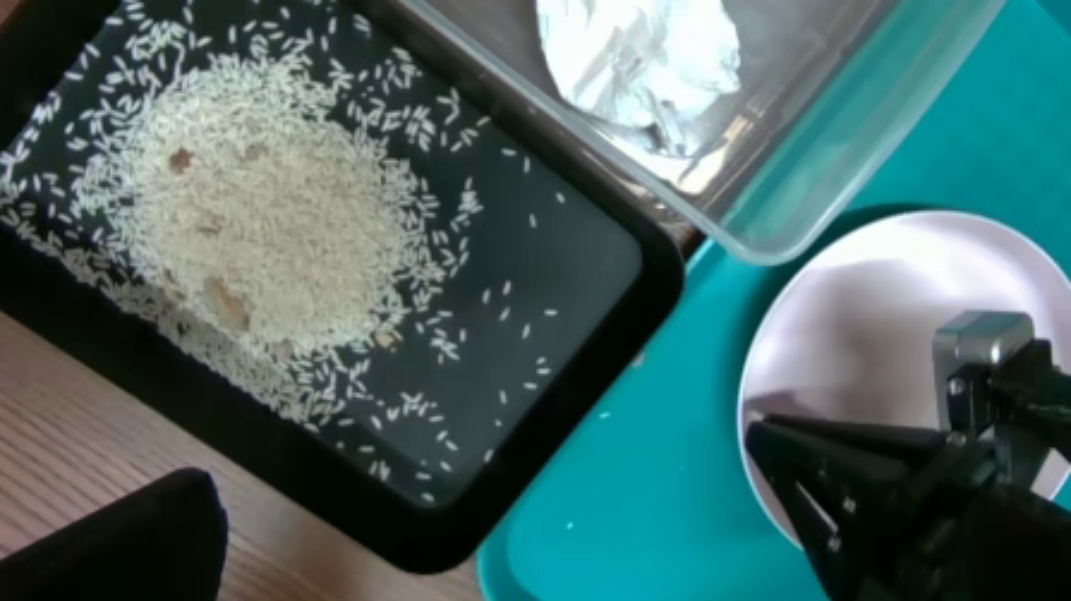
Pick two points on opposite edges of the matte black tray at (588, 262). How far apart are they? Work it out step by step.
Physical size: about 29.6 cm
Edges: (12, 15), (559, 439)
Size in the image = sqrt((559 - 12)^2 + (439 - 15)^2) = 692 px
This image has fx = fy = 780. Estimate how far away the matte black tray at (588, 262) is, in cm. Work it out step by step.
Distance from the camera = focal length * physical size / size in the image = 780 * 29.6 / 692 = 33.4 cm
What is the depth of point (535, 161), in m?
0.355
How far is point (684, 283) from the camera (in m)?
0.365
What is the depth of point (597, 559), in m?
0.388
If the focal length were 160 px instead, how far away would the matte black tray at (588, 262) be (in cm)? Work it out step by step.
Distance from the camera = focal length * physical size / size in the image = 160 * 29.6 / 692 = 6.8 cm
